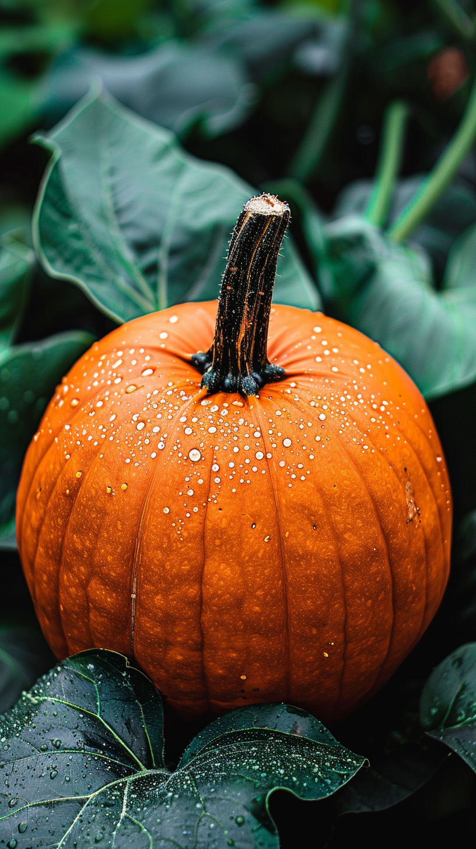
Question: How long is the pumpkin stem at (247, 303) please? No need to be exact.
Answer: Probably 0.09 meters.

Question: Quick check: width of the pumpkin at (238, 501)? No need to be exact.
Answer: I'd estimate 0.19 meters.

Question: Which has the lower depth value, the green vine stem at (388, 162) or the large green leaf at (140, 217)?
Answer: It looks like the large green leaf is nearer.

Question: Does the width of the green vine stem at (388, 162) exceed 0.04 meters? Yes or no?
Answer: no

